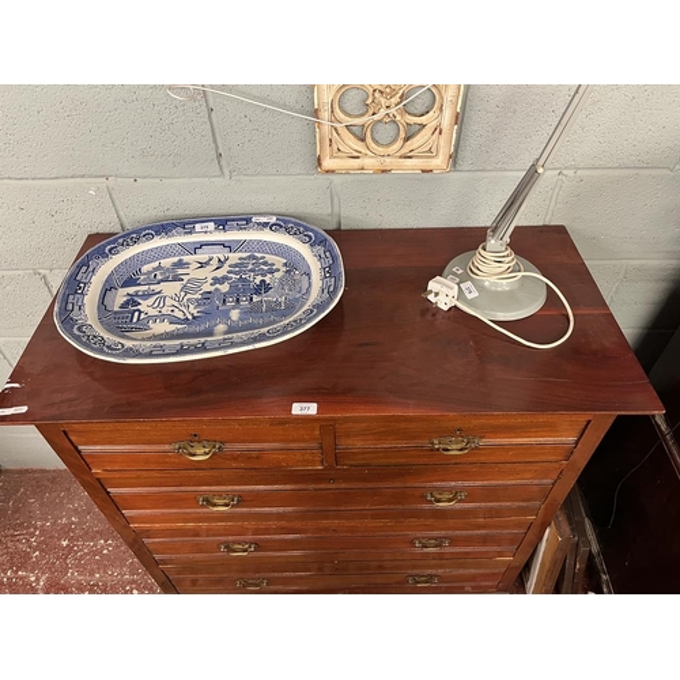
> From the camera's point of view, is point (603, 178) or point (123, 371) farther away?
Point (603, 178).
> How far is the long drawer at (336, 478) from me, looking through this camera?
4.8 ft.
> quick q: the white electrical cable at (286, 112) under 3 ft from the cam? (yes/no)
No.
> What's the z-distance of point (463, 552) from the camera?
5.6 ft.
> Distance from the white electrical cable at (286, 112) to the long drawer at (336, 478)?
2.2 ft.
